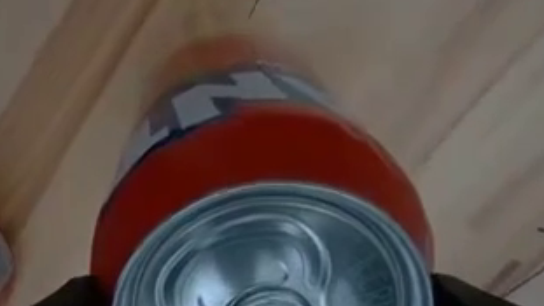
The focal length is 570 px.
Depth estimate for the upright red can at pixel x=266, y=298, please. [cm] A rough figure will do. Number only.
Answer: 10
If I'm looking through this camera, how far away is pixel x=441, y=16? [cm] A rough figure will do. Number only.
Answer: 20
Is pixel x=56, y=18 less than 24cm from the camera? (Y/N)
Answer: Y
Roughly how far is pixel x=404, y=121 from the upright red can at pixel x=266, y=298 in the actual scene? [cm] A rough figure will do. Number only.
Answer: 13
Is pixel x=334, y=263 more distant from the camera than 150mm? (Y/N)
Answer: N
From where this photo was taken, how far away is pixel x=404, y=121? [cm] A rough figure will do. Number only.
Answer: 21
